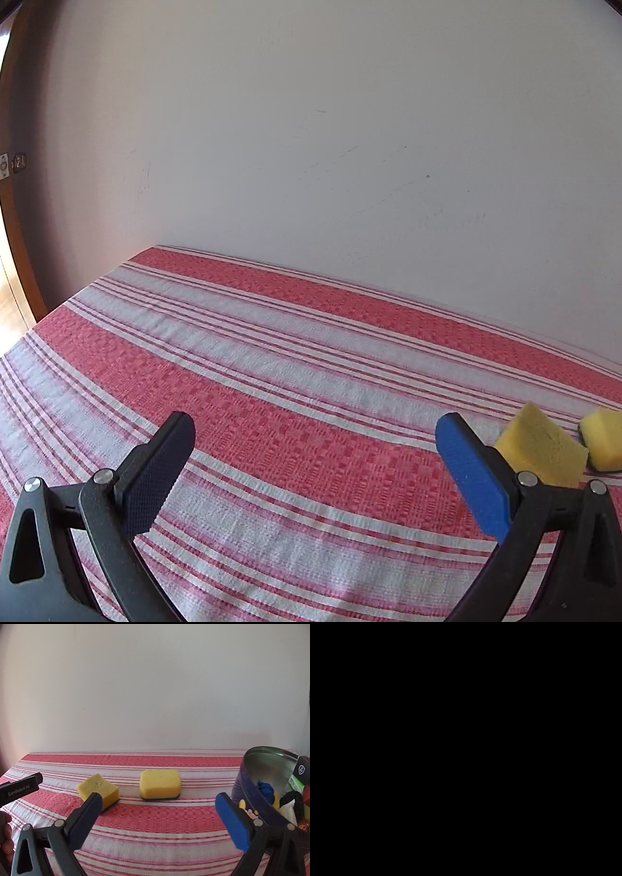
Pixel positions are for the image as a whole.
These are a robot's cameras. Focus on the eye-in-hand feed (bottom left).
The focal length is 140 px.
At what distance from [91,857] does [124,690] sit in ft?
1.21

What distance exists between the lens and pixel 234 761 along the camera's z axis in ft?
1.09

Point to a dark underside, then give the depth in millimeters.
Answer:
(161, 799), 230 millimeters

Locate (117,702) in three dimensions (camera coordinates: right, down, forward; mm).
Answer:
(-104, -130, 354)

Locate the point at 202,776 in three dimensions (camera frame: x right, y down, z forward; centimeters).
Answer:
(10.3, 5.7, 28.2)

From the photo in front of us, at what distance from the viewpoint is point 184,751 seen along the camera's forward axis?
390 mm

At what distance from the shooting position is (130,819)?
191mm

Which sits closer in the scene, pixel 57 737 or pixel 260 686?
pixel 260 686

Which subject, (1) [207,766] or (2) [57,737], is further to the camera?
(2) [57,737]

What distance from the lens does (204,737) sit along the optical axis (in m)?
0.39

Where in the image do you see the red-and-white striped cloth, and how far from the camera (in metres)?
(153, 828), 0.176 metres

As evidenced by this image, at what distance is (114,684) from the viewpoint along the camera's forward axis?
33.1 cm

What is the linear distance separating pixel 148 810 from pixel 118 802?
0.06 m

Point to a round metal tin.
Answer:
[271,762]

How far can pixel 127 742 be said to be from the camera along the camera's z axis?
0.41m

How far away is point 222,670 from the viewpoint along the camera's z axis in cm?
29.5

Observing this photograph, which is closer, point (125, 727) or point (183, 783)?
point (183, 783)

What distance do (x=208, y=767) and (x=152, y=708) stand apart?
0.688 feet

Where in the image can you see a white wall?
[162,679]

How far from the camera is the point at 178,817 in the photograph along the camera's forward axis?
192mm

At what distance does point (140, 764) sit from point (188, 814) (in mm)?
180
